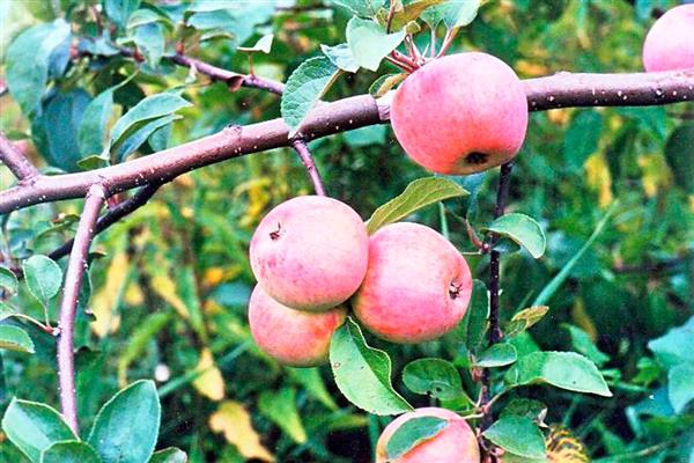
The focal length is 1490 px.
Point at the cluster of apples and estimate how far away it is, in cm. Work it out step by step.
Position in the image: (346, 274)
Edges: (256, 277), (471, 281)
Apparent size = sqrt((471 - 256)**2 + (281 - 277)**2) = 215 px
Real size ~ 11.4 cm
Distance = focal length * real size / apparent size = 1490 * 11.4 / 215 = 79.0 cm
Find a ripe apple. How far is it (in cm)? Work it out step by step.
Position in the image: (460, 114)
Edges: (392, 124), (526, 104)
Apparent size = sqrt((526 - 392)**2 + (124 - 104)**2) = 135 px
Real size ~ 7.0 cm
Distance = focal length * real size / apparent size = 1490 * 7.0 / 135 = 77.3 cm
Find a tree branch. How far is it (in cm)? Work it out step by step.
Position in the image: (72, 305)
Edges: (67, 423), (90, 186)
Apparent size = sqrt((90 - 67)**2 + (423 - 186)**2) = 238 px
Real size ~ 12.3 cm
Distance = focal length * real size / apparent size = 1490 * 12.3 / 238 = 77.0 cm
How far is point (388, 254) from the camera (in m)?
0.79
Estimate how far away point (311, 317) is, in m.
0.80
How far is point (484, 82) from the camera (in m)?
0.76
